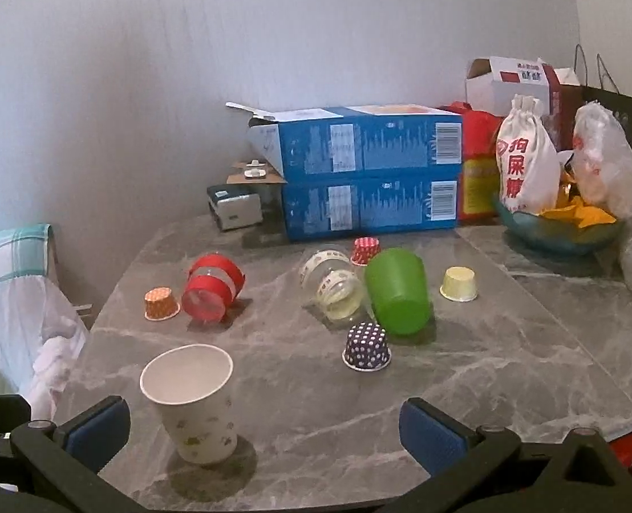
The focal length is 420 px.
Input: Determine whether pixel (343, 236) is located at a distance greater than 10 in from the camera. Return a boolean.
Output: true
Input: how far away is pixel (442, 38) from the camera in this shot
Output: roughly 34.2 in
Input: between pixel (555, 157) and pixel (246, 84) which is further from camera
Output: pixel (246, 84)
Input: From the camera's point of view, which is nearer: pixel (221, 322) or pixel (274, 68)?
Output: pixel (221, 322)
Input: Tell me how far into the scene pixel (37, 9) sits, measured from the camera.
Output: roughly 27.5 in
